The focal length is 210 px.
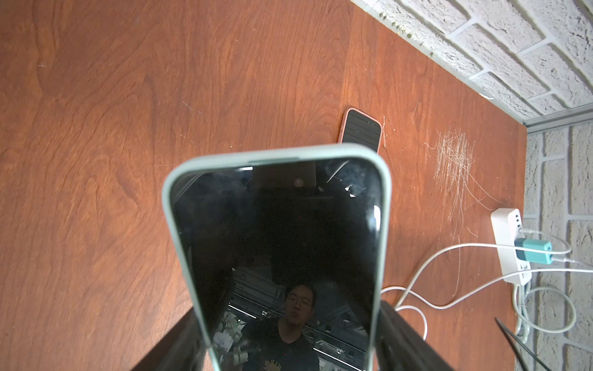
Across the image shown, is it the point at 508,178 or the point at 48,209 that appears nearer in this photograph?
the point at 48,209

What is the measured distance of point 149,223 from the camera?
0.752 ft

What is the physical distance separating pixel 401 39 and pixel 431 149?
0.200 meters

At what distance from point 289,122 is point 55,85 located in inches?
9.76

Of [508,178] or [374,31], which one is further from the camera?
[508,178]

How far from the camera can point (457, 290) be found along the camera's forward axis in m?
0.415

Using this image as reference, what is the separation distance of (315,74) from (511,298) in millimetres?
644

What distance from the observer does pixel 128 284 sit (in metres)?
0.221

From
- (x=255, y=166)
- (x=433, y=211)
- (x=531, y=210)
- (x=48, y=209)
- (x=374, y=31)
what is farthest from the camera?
(x=531, y=210)

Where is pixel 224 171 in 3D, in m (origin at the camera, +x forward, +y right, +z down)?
(0.068, -0.022, -0.006)

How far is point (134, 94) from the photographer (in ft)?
0.752

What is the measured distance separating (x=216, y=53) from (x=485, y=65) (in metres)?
0.549

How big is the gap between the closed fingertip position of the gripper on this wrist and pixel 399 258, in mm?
330

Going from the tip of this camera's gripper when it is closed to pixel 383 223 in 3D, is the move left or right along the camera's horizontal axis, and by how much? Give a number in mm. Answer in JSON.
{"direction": "right", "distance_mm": 32}

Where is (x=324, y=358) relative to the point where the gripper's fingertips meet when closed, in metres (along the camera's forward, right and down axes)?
(-0.008, 0.014, 0.016)

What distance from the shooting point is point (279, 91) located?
293mm

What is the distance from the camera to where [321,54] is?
32.0 centimetres

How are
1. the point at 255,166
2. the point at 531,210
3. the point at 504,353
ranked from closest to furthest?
the point at 255,166
the point at 504,353
the point at 531,210

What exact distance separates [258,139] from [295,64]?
0.122 meters

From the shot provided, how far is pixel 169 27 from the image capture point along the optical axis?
245mm

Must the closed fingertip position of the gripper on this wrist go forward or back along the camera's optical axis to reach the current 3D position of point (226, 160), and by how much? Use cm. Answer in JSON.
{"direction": "back", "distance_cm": 2.8}

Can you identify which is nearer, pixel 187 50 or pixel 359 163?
pixel 359 163

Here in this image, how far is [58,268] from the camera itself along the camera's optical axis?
201 mm

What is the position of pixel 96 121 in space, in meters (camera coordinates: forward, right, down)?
(0.216, -0.203, -0.067)

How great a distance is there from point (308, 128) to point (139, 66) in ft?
0.698

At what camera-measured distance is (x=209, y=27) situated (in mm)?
262

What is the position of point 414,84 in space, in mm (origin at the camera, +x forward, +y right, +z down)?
(392, 231, -186)
